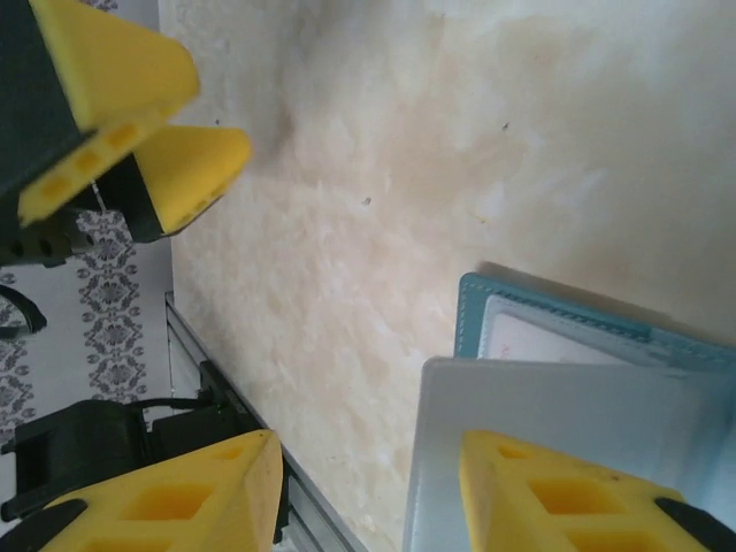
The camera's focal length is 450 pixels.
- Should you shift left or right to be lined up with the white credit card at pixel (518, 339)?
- Right!
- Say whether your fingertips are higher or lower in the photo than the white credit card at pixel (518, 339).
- Lower.
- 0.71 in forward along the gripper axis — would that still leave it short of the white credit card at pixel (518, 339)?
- Yes.
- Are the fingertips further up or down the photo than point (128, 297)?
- Down.
